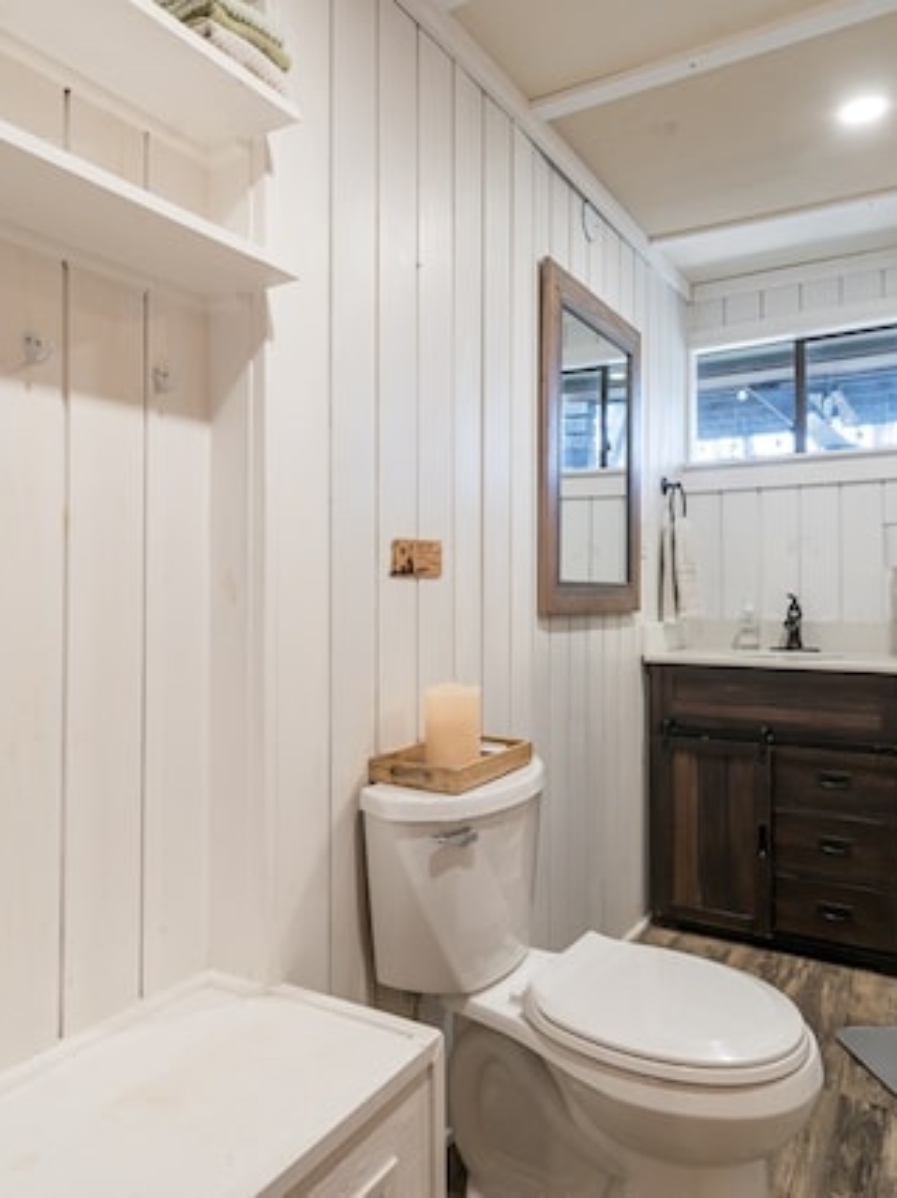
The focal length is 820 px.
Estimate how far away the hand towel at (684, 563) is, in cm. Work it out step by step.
Edges: (679, 517), (680, 617)
Actual size ≈ 37.0 cm
Size in pixels = √((680 - 679)² + (617 - 517)²) = 100 px
Distance from the camera = focal length × actual size / size in pixels = 820 × 37.0 / 100 = 303.4 cm
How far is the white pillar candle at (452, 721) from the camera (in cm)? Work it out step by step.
Edges: (452, 683), (452, 770)
Actual size ≈ 15.6 cm
Size in pixels = 770 - 683 = 87 px
Distance from the camera = focal length × actual size / size in pixels = 820 × 15.6 / 87 = 147.0 cm
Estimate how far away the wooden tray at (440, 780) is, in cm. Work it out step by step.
Edges: (368, 775), (533, 758)
Actual size ≈ 29.7 cm
Size in pixels = √((533 - 368)² + (775 - 758)²) = 166 px
Distance from the camera = focal length × actual size / size in pixels = 820 × 29.7 / 166 = 146.7 cm
